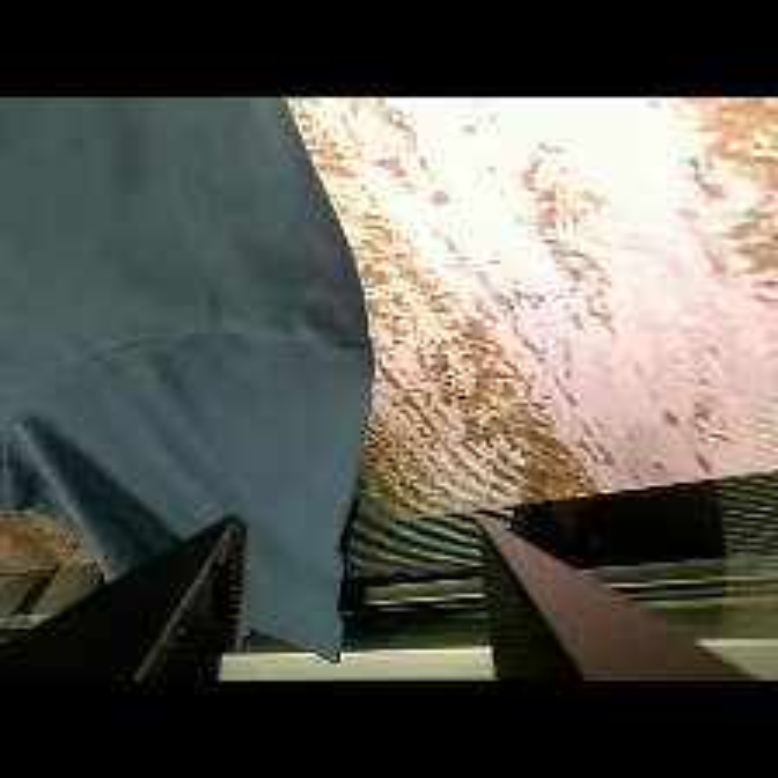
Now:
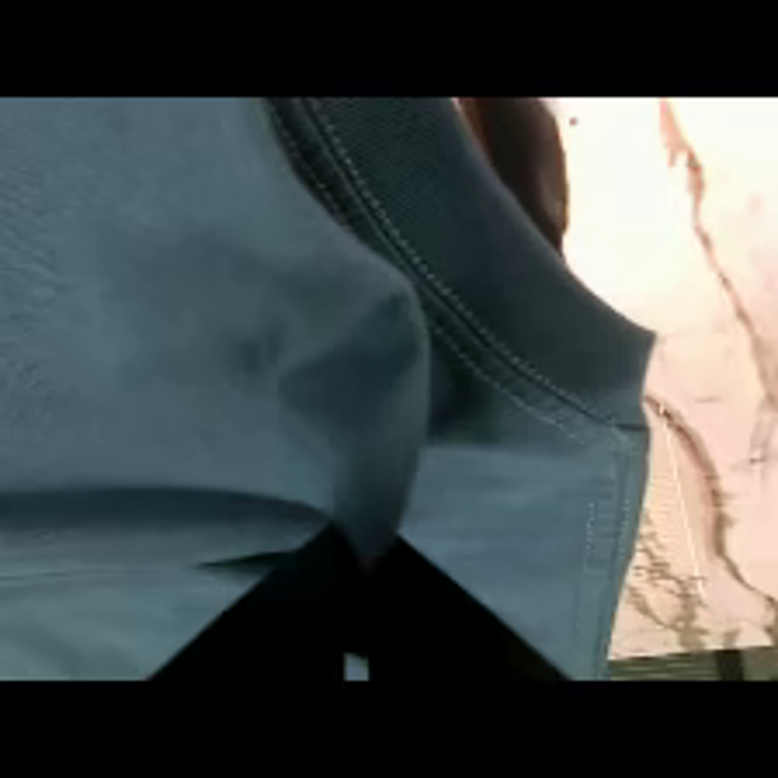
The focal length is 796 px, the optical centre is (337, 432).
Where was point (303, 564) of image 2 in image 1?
on the gripper
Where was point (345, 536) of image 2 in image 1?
on the gripper
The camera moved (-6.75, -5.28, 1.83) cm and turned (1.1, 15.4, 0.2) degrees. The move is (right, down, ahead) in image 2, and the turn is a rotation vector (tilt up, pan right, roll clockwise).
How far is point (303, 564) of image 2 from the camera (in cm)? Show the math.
Match in image 1: it moves with the camera, so can't triangulate
Depth ≈ 13.6 cm
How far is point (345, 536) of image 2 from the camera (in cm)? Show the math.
Match in image 1: it moves with the camera, so can't triangulate
Depth ≈ 15.3 cm
